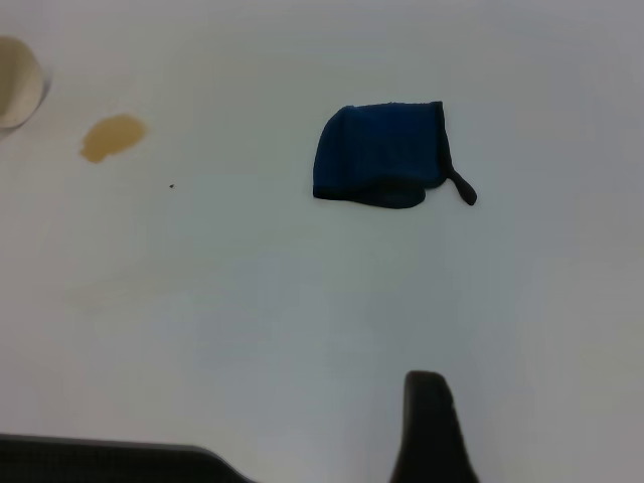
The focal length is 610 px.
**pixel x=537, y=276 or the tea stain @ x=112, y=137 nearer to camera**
pixel x=537, y=276

